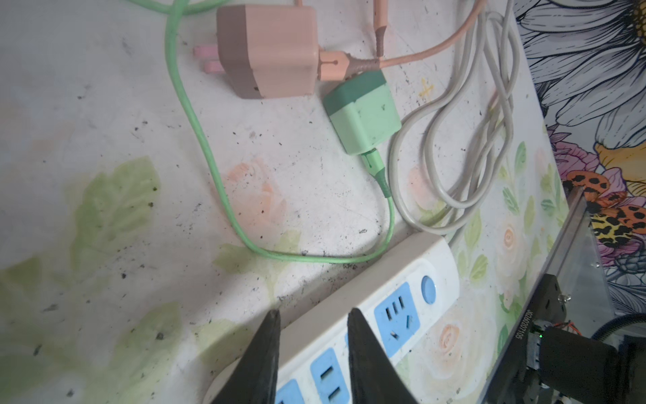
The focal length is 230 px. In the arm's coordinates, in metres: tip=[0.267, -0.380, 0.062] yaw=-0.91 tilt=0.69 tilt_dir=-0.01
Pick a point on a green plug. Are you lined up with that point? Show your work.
Green plug: pixel (363, 115)
Where the gripper would land if lowered vertically: (277, 285)
Error right in the picture: about 0.053 m
Error up in the picture: about 0.104 m
Picture right, in the arm's axes = (cos(yaw), sin(yaw)) = (cos(-0.91), sin(-0.91)) = (0.614, -0.790)
Picture up, in the arm's axes = (-sin(yaw), cos(yaw)) = (0.790, 0.614)
Move = error right * picture right + error up * picture up = 0.053 * (0.614, -0.790) + 0.104 * (0.790, 0.614) = (0.115, 0.022) m
Target = tip + move = (0.267, -0.380) + (0.115, 0.022) = (0.382, -0.358) m
Distance to move = sqrt(0.115^2 + 0.022^2) = 0.117 m
Lined up (within 0.02 m)? 0.117 >= 0.02, so no
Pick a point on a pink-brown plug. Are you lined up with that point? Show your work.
Pink-brown plug: pixel (273, 53)
Where the gripper would land if lowered vertically: (277, 285)
Error right in the picture: about -0.016 m
Error up in the picture: about 0.111 m
Picture right, in the arm's axes = (cos(yaw), sin(yaw)) = (cos(-0.91), sin(-0.91)) = (0.614, -0.790)
Picture up, in the arm's axes = (-sin(yaw), cos(yaw)) = (0.790, 0.614)
Move = error right * picture right + error up * picture up = -0.016 * (0.614, -0.790) + 0.111 * (0.790, 0.614) = (0.078, 0.081) m
Target = tip + move = (0.267, -0.380) + (0.078, 0.081) = (0.345, -0.299) m
Distance to move = sqrt(0.078^2 + 0.081^2) = 0.112 m
Lined up (within 0.02 m)? 0.112 >= 0.02, so no
